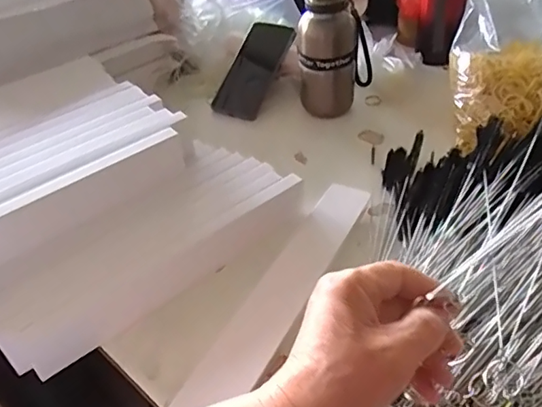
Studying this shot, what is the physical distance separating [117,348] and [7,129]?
28.2 centimetres

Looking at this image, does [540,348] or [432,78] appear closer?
[540,348]

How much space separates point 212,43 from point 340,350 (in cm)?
65.0

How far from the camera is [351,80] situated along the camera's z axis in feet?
2.300

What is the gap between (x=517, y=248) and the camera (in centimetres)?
42.6

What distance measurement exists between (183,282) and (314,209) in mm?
162

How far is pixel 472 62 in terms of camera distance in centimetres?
66.3

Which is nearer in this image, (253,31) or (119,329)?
(119,329)

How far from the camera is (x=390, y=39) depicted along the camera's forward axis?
2.504ft

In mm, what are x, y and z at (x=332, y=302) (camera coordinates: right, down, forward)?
(35, 57, 304)

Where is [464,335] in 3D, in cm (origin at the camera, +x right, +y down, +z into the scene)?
(14.2, 9.7, 38.5)

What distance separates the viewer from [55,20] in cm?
71.2

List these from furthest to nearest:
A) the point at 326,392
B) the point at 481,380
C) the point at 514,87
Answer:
the point at 514,87
the point at 481,380
the point at 326,392

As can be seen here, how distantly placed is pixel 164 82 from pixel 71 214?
0.362m

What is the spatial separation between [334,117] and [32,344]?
46.6 cm

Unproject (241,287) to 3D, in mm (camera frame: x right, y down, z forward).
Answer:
(-31, 87, 546)

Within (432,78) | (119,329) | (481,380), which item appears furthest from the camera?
(432,78)

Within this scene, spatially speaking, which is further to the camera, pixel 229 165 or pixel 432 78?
pixel 432 78

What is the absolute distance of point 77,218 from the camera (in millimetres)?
519

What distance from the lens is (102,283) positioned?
0.477 m

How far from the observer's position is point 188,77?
2.694 ft

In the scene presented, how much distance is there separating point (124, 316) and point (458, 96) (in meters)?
0.476

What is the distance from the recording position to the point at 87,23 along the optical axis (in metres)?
0.734
